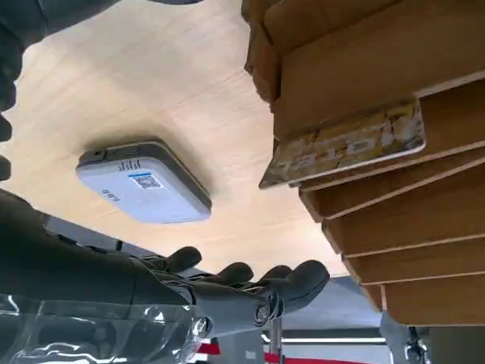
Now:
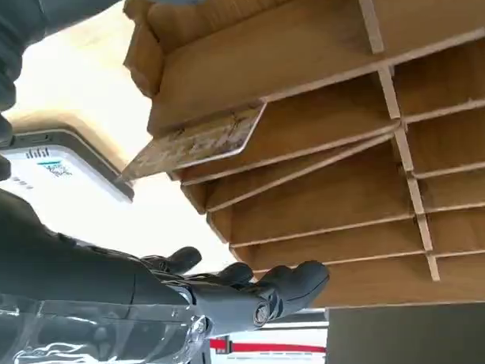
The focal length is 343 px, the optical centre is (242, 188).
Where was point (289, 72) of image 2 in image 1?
[447, 62]
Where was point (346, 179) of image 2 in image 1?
[481, 181]
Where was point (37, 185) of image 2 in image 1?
[124, 197]
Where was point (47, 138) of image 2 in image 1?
[139, 150]
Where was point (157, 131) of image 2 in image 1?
[286, 135]
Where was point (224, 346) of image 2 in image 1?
[277, 361]
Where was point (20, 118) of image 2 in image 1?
[113, 132]
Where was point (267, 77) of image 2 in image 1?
[419, 70]
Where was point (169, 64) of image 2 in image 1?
[287, 66]
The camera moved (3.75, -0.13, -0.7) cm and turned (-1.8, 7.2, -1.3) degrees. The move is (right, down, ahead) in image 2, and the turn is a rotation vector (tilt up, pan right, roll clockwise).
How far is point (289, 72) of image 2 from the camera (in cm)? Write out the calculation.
In image 1: (447, 62)
Lens distortion: small
Corrected for the turn = (447, 62) rotated by (1.8, -7.2, 1.3) degrees = (397, 62)
Shift in x = 397 - 289 = 108 px
Pixels from centre = 397 - 242 = 155 px
Depth = (focal length * move right - pixels from centre * move ahead) / shift = (343 * 3.75 - 155 * (-0.7)) / 108 = (1286.25 - (-108.5)) / 108 = 1394.75 / 108 = 12.9 cm
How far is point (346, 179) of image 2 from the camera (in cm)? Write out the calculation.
In image 1: (481, 181)
Lens distortion: small
Corrected for the turn = (481, 181) rotated by (1.8, -7.2, 1.3) degrees = (422, 176)
Shift in x = 422 - 346 = 76 px
Pixels from centre = 422 - 242 = 180 px
Depth = (focal length * move right - pixels from centre * move ahead) / shift = (343 * 3.75 - 180 * (-0.7)) / 76 = (1286.25 - (-126)) / 76 = 1412.25 / 76 = 18.6 cm
